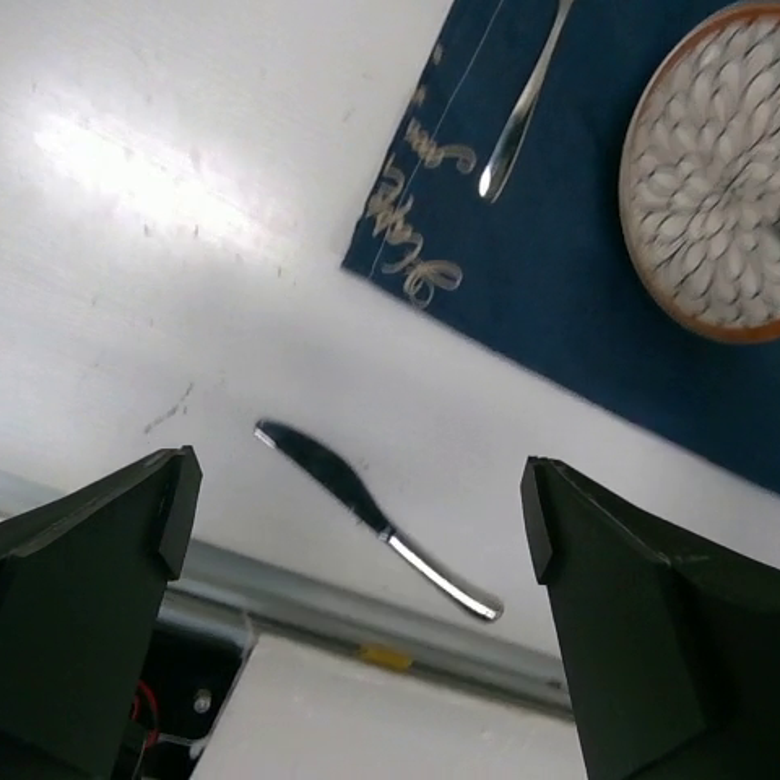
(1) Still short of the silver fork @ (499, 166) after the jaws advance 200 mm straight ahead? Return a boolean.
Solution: true
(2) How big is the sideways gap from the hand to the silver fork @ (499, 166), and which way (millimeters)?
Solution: right by 76 mm
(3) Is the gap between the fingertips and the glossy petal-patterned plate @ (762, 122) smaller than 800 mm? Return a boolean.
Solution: true
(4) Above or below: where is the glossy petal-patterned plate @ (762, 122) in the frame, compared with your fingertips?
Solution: above
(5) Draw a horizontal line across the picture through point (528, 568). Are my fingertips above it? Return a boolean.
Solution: true
